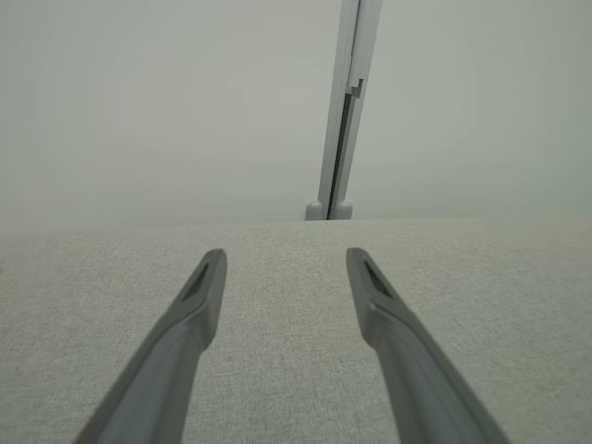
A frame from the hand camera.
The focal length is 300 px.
### Find the grey upright post and give the pixel.
(340,124)

